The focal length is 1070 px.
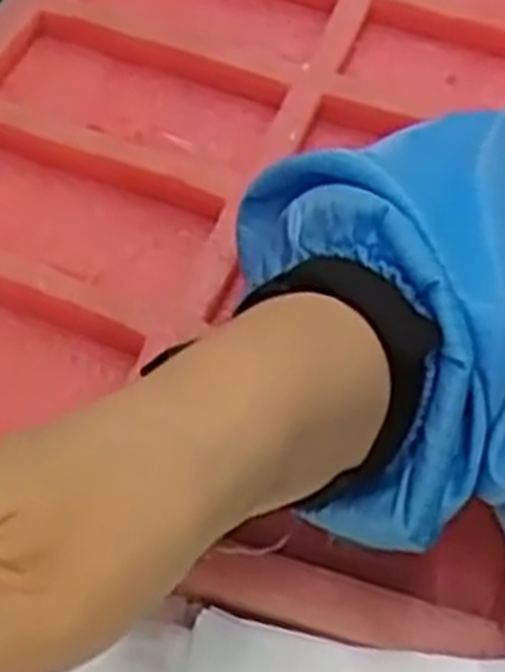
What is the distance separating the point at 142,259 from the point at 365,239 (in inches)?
6.14

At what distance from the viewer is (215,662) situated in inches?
13.63

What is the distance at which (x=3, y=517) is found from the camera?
19.7 centimetres

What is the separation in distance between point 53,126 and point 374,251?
0.705 ft

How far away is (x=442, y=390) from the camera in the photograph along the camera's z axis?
12.40 inches

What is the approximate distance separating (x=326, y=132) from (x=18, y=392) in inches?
8.00

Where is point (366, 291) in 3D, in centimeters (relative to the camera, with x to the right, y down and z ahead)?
(3.3, -1.3, 31.9)

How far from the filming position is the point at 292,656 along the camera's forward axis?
35.5 cm

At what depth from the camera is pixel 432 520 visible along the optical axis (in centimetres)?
33.1

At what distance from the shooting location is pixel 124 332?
430 mm

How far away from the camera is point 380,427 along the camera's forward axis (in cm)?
30.7

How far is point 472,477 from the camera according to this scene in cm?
33.8

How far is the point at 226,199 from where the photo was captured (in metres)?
0.47

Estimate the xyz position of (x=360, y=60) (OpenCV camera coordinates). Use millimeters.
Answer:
(56, -143, 552)

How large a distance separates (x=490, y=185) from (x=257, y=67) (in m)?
0.19

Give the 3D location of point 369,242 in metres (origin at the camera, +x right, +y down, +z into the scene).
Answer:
(0.036, -0.029, 0.334)

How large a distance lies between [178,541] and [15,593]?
37 millimetres

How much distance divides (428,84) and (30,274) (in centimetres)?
23.6
